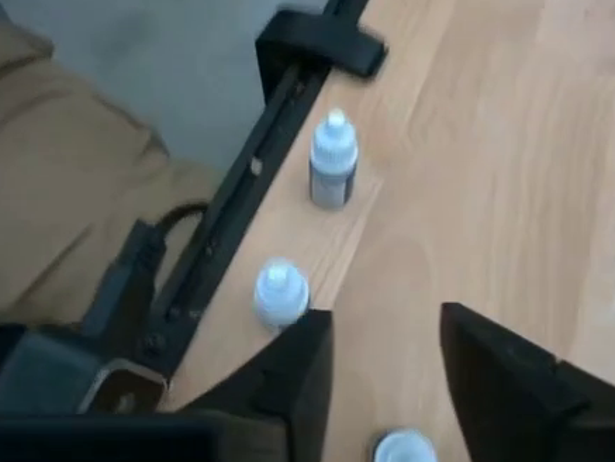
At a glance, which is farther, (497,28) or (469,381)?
(497,28)

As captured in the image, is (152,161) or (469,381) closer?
(469,381)

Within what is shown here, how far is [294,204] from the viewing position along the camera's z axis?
0.195 metres

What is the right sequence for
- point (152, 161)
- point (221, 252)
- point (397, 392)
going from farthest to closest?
1. point (152, 161)
2. point (221, 252)
3. point (397, 392)

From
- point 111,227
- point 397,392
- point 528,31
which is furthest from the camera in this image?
point 111,227

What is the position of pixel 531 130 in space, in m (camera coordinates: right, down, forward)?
(0.107, -0.048, 0.211)

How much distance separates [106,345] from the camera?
0.413 feet

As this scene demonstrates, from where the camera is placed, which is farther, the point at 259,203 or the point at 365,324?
the point at 259,203

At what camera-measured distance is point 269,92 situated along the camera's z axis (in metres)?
0.238

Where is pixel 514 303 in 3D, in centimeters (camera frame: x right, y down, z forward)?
(8.4, 2.9, 17.7)

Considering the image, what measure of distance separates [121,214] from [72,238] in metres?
0.044

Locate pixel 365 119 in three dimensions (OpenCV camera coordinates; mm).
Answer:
(27, -52, 213)

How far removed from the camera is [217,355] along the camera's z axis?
0.559ft

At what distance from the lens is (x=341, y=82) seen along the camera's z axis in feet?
0.727

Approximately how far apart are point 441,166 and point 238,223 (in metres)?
0.093

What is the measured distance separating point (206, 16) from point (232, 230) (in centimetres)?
126.6

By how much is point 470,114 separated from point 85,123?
0.388 m

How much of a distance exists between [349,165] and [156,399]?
10.4cm

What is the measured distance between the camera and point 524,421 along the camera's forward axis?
0.211 ft

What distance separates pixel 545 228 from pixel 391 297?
0.249ft

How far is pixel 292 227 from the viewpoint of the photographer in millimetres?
191

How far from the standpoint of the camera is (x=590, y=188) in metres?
0.198

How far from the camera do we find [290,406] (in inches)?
2.40
